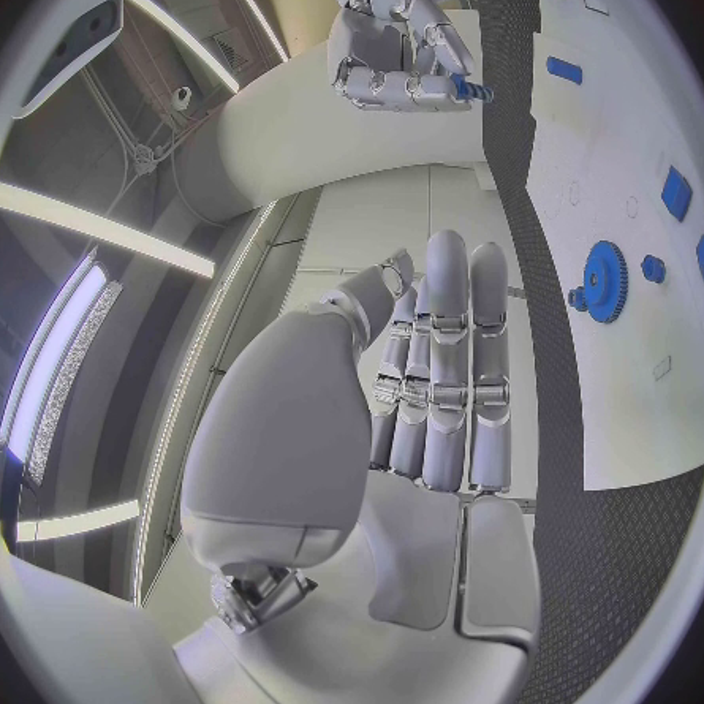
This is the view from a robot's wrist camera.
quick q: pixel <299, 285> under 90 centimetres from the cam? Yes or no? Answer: No.
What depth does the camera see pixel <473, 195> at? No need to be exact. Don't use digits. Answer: One hundred twenty-eight centimetres.
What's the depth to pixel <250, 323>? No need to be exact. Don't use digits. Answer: One hundred fifty-seven centimetres.
